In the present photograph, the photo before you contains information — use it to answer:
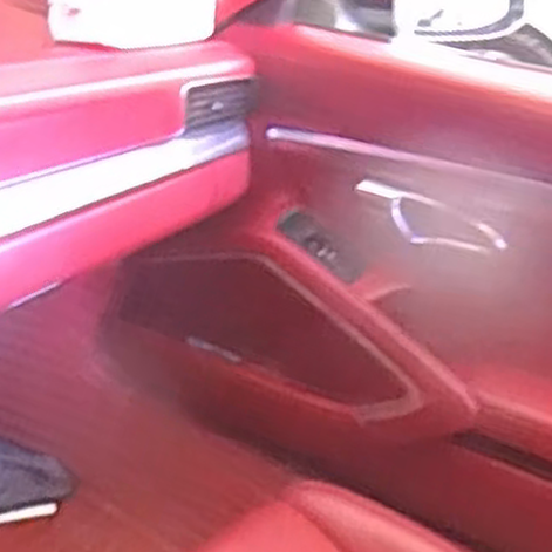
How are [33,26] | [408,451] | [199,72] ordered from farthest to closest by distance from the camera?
[408,451] → [33,26] → [199,72]

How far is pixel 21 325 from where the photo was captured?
116.9 centimetres

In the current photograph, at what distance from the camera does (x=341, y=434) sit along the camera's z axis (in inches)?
44.68

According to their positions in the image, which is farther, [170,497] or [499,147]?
[170,497]

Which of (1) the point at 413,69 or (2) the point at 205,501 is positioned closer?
(1) the point at 413,69

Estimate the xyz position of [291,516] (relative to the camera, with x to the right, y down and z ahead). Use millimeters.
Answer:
(13, 228, 922)

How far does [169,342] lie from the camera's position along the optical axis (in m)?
1.155

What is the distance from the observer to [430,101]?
1028 mm

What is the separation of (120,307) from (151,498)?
0.240 meters

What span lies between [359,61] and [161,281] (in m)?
0.352

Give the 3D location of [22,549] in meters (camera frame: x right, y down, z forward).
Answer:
(-0.305, 0.328, 1.138)

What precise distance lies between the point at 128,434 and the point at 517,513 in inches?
18.46

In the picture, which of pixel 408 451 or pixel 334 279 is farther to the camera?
pixel 408 451

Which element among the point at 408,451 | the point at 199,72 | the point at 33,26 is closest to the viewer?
the point at 199,72

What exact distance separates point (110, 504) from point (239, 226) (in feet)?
1.320

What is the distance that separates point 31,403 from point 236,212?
0.393 m

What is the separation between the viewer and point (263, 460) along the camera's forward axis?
1160mm

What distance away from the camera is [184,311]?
1.127m

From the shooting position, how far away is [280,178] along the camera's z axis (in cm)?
102.8

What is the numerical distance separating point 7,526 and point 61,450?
0.112 meters

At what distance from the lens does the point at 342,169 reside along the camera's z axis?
1.002 meters

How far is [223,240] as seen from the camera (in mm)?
1072

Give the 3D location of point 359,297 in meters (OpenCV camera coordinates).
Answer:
(0.087, 0.021, 1.002)
